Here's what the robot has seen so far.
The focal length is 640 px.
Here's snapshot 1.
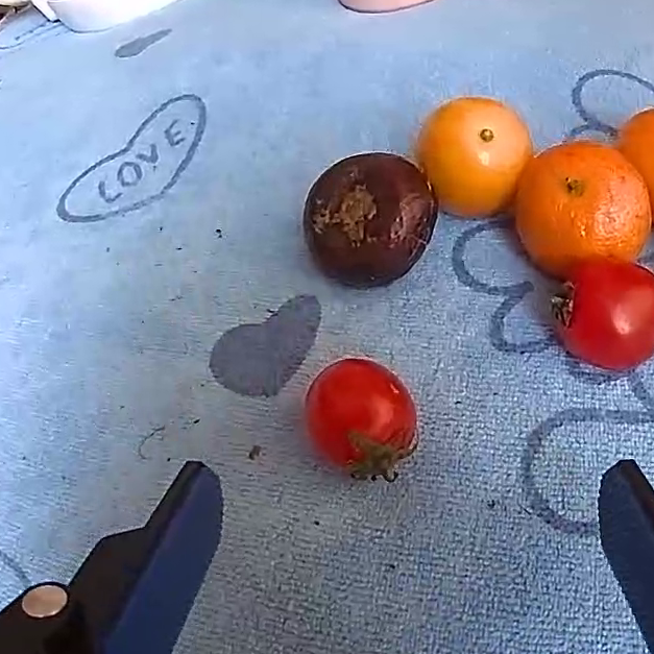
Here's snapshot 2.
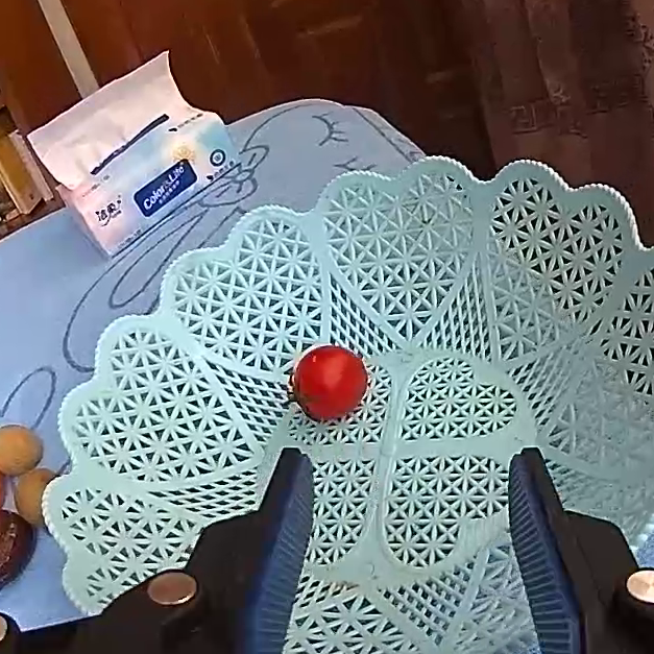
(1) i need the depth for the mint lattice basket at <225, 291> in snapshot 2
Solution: The camera is 268 millimeters from the mint lattice basket at <225, 291> in snapshot 2.
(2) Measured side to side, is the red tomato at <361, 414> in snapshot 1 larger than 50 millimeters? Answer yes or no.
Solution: No
